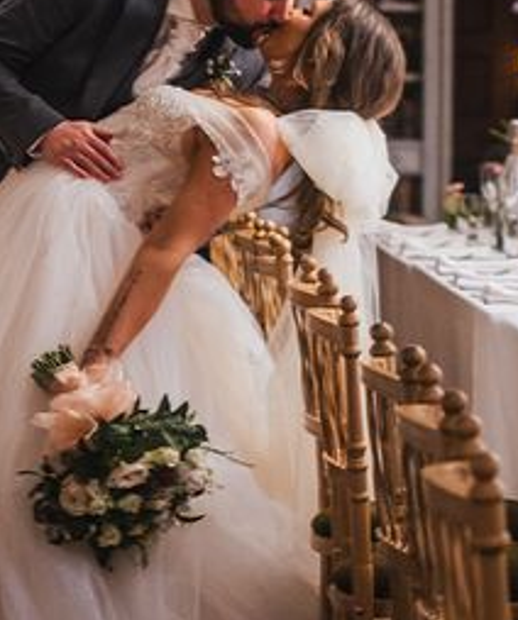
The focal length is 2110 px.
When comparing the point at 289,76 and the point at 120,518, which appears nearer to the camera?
the point at 120,518

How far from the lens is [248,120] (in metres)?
3.87

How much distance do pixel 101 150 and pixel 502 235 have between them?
98.8 inches

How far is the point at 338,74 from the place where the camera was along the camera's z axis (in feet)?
15.1

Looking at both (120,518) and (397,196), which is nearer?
(120,518)

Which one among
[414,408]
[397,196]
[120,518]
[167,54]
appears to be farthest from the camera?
[397,196]

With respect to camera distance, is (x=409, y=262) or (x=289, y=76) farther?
(x=409, y=262)

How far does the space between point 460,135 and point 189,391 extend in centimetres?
860

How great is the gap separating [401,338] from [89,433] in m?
2.86

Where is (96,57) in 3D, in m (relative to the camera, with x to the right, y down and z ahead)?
(-0.34, -0.53, 4.44)

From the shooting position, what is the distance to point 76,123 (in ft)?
13.3

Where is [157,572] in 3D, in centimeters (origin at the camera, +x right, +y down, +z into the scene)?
(-18, 47, 383)

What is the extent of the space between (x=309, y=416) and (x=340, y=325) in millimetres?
470

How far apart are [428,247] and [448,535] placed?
417 centimetres

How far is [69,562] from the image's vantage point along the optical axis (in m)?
3.75

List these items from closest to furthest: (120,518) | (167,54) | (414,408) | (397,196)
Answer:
(414,408) → (120,518) → (167,54) → (397,196)

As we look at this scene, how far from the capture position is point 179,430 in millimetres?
3805

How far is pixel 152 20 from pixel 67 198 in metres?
0.58

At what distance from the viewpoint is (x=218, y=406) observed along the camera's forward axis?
13.2 ft

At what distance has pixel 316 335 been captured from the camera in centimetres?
370

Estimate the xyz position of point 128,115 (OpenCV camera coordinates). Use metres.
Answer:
(-0.25, -0.37, 4.03)

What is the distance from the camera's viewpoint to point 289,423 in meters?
4.45

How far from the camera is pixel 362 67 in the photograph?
4587mm
